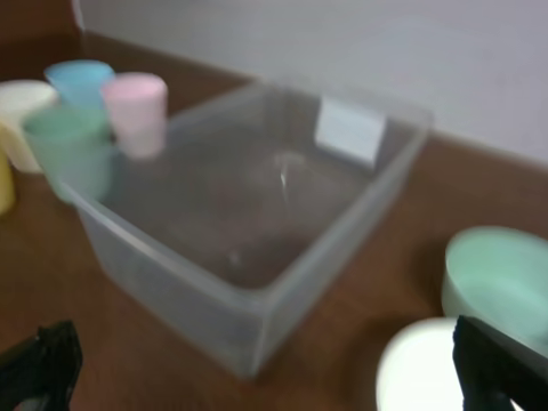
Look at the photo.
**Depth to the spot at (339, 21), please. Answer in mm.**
Around 597 millimeters.

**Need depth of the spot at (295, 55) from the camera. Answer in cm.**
Roughly 66.9 centimeters.

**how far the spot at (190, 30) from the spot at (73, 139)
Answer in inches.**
Estimated: 21.6 inches.

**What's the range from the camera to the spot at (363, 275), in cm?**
Estimated at 33.7 centimeters.

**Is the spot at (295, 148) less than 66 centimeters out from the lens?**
yes

